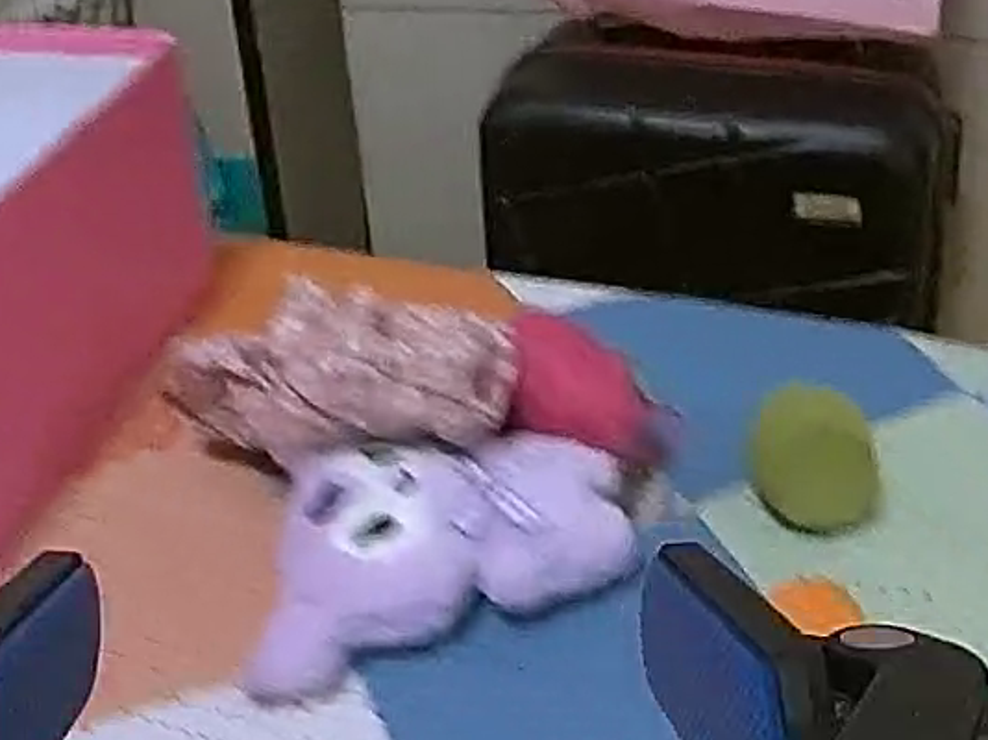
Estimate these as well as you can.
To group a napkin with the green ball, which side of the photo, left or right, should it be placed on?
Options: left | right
right

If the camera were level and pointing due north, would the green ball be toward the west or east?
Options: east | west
east

